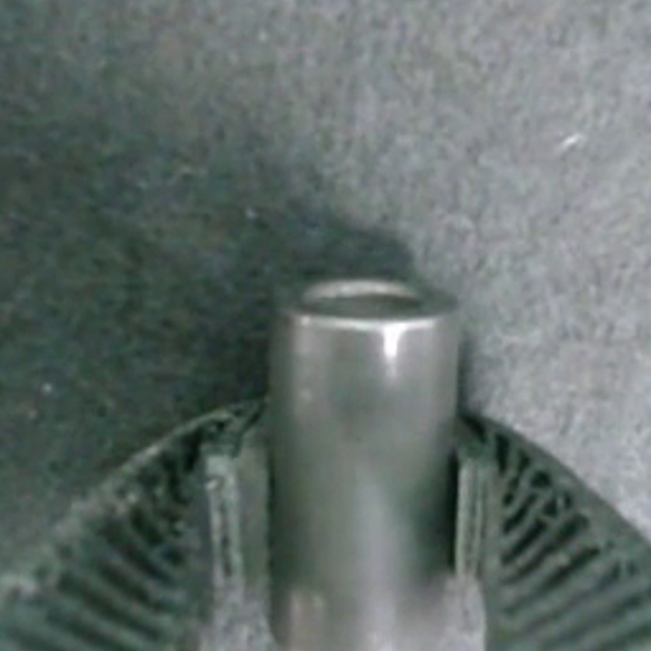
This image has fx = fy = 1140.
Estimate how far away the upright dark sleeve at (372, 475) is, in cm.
11.2
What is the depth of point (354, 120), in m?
0.121
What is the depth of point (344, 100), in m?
0.120
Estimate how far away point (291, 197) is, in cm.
12.2
